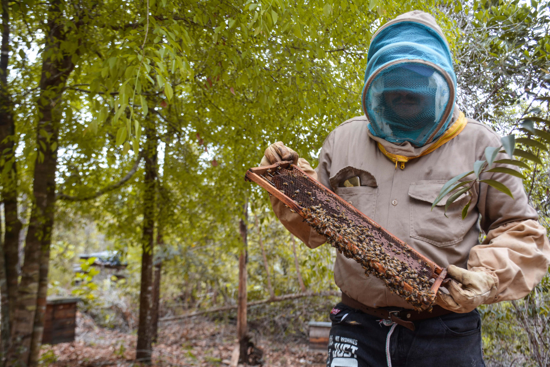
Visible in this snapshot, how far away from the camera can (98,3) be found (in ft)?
9.56

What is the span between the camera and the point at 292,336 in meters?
7.09

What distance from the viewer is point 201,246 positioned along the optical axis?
7.05 meters

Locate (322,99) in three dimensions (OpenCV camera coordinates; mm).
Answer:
(388, -688, 2928)

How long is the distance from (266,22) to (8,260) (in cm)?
432

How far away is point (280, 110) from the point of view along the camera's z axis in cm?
323

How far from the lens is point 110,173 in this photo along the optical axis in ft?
16.3

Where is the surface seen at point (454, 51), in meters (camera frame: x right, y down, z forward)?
(1.51, -1.11, 3.03)

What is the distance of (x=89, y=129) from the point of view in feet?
6.07

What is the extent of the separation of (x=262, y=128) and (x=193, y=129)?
1.42 m

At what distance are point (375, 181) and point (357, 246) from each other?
1.32ft

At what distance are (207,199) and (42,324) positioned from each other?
103 inches

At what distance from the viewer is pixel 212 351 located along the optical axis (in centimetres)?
641

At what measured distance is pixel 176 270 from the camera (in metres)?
6.91

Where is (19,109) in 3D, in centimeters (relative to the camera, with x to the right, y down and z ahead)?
(-254, -74, 358)

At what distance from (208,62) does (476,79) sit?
227 cm

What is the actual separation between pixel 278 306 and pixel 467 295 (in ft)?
19.9

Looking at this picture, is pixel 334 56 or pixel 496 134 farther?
pixel 334 56

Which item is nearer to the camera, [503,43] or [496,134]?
[496,134]

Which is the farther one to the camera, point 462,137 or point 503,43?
point 503,43

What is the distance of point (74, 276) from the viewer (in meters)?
10.3

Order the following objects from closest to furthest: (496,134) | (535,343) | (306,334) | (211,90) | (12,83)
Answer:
(496,134) < (535,343) < (211,90) < (12,83) < (306,334)

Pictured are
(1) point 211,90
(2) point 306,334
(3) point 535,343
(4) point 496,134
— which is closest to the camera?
(4) point 496,134
